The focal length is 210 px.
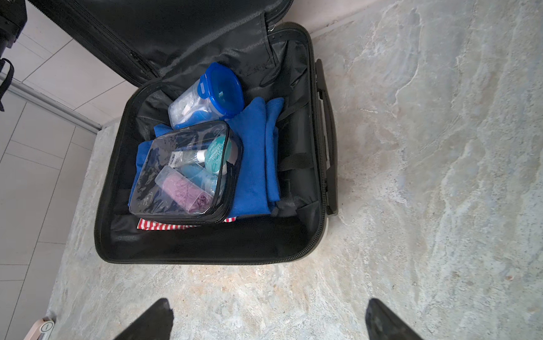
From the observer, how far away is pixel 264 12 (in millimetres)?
345

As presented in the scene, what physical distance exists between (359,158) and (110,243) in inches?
16.73

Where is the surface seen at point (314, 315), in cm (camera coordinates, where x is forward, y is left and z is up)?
(27.3, -5.9, -18.7)

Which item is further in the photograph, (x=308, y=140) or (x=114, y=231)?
(x=114, y=231)

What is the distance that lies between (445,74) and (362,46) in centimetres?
13.8

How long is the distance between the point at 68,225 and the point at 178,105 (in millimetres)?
609

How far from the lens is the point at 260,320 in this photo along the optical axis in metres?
0.298

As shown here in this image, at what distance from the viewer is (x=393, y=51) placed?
0.369 meters

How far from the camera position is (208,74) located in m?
0.350

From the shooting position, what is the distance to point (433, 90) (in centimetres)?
32.1

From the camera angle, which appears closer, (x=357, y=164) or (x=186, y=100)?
(x=357, y=164)

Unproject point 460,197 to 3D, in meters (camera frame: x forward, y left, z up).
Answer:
(0.262, -0.229, -0.033)

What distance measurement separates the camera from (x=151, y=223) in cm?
36.7

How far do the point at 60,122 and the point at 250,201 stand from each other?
817 mm

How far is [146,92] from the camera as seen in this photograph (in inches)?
17.20

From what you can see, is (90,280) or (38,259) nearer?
(90,280)

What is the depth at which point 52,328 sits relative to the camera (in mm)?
478
